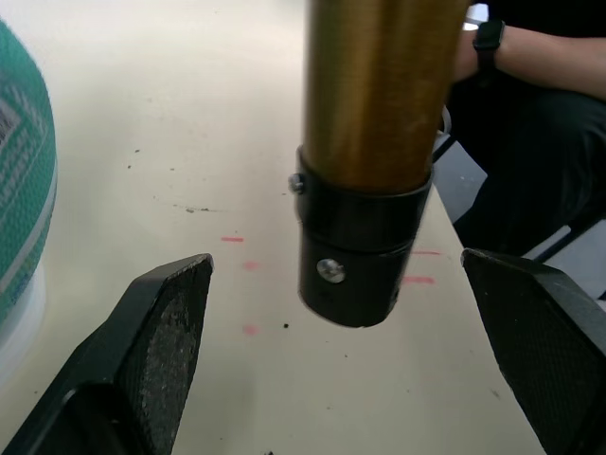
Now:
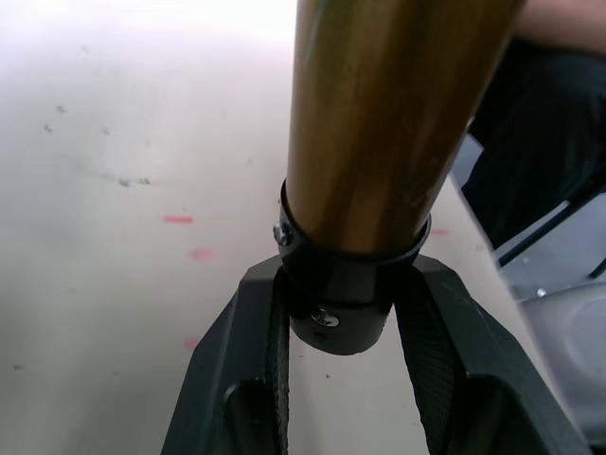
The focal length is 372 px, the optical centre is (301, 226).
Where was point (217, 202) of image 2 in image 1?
[260, 226]
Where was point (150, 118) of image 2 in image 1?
[205, 158]
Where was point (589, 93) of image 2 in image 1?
[582, 128]
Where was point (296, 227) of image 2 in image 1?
on the gripper
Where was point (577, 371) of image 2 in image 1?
hidden
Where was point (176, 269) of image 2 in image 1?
[233, 277]
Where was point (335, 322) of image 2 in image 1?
on the gripper
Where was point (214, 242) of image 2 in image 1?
[260, 257]
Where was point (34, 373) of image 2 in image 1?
hidden
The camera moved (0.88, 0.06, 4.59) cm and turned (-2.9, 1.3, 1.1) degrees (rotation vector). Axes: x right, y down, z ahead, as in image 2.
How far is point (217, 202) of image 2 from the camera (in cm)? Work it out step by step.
Same point in image 1: (260, 226)
Lens distortion: small
Without the rotation = (260, 226) rotated by (2.9, -1.3, -1.1) degrees = (251, 208)
Disparity in x = 251 - 217 = 34 px
Pixels from centre = 251 - 301 = -50 px
Depth = (focal length × move right - pixels from centre × move ahead) / disparity = (372 × 0.88 - (-50) × 4.59) / 34 = (327.36 - (-229.5)) / 34 = 556.86 / 34 = 16.4 cm
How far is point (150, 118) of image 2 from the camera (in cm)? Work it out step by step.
Same point in image 1: (205, 158)
Lens distortion: small
Without the rotation = (205, 158) rotated by (2.9, -1.3, -1.1) degrees = (193, 140)
Disparity in x = 193 - 150 = 43 px
Pixels from centre = 193 - 301 = -108 px
Depth = (focal length × move right - pixels from centre × move ahead) / disparity = (372 × 0.88 - (-108) × 4.59) / 43 = (327.36 - (-495.72)) / 43 = 823.08 / 43 = 19.1 cm
